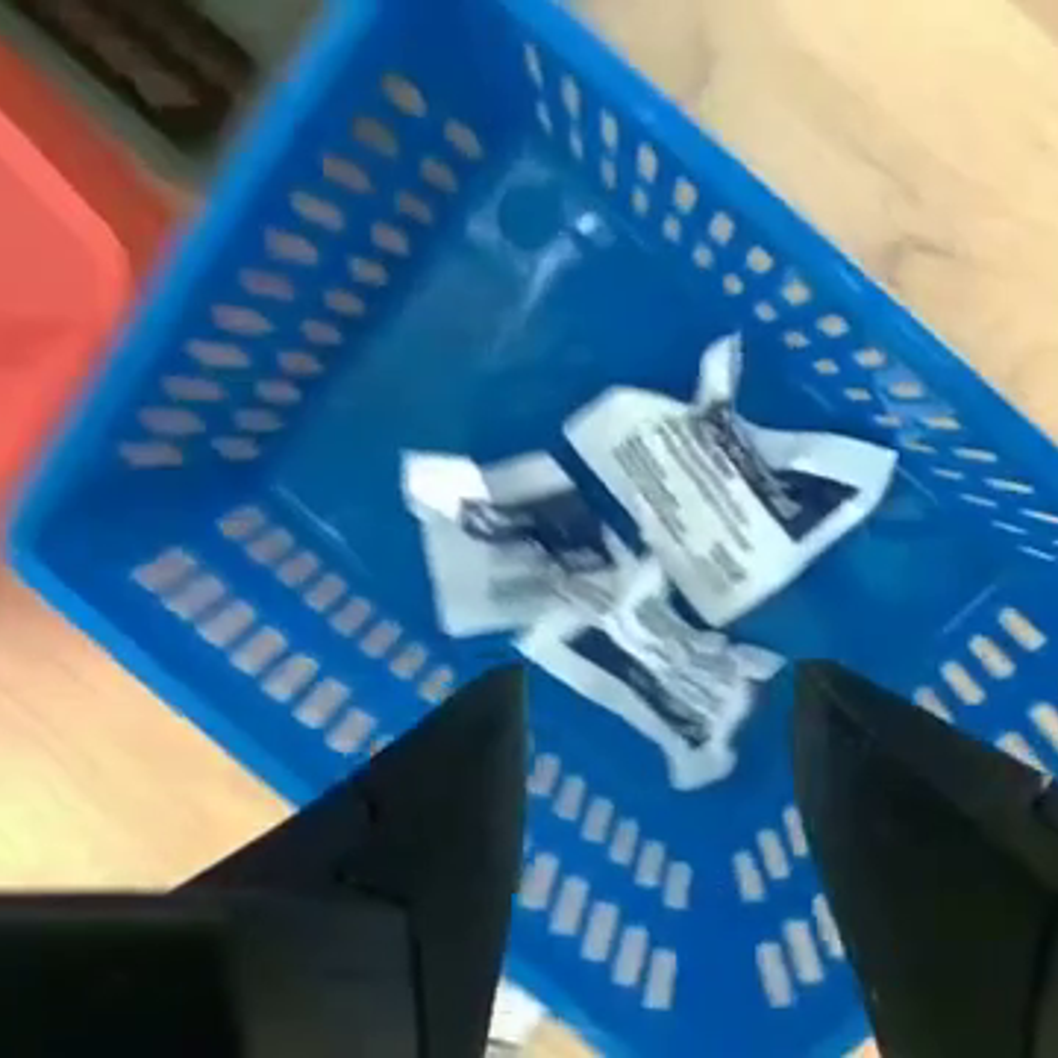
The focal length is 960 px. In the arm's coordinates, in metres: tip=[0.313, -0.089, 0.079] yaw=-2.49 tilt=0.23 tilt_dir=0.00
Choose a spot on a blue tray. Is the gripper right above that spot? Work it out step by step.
Blue tray: at (295, 615)
Going straight down, the gripper lands at: (691, 552)
Gap right in the picture ≈ -0.070 m
Gap up in the picture ≈ -0.009 m
Picture right, in the arm's axes = (cos(yaw), sin(yaw)) = (cos(-2.49), sin(-2.49)) = (-0.795, -0.606)
Picture up, in the arm's axes = (-sin(yaw), cos(yaw)) = (0.606, -0.795)
Move = gap right × picture right + gap up × picture up = -0.070 × (-0.795, -0.606) + (-0.009) × (0.606, -0.795) = (0.050, 0.050) m
New position = tip + move = (0.313, -0.089) + (0.050, 0.050) = (0.363, -0.039) m
Length of the move = √(0.050² + 0.050²) = 0.071 m
Lined up (within 0.02 m)? 0.071 ≥ 0.02, so no
